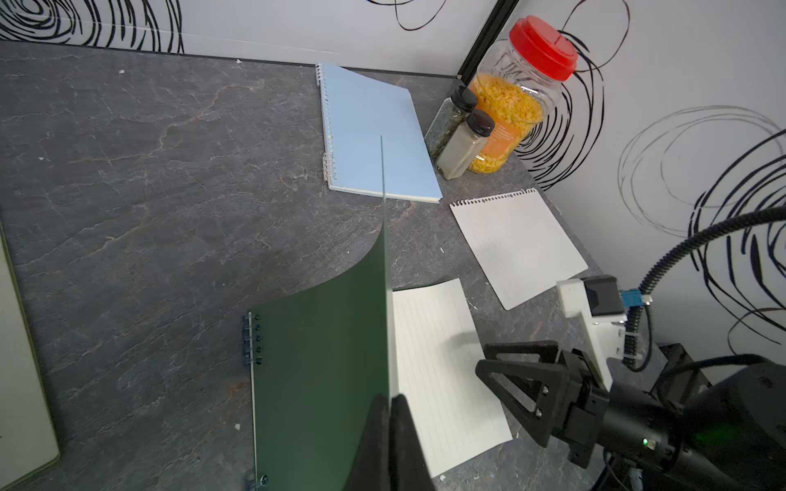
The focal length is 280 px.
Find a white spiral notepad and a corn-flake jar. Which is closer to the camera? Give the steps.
White spiral notepad: pixel (528, 256), depth ~ 47.8 cm
Corn-flake jar: pixel (528, 64), depth ~ 39.2 cm
Depths: 39.2 < 47.8
Answer: corn-flake jar
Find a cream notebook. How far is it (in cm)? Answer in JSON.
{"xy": [459, 420], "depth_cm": 30.4}
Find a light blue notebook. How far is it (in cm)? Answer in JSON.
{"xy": [367, 108], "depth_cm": 48.9}
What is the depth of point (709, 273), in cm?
47.0
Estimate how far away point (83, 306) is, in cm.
23.0
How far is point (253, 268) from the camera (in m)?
0.29
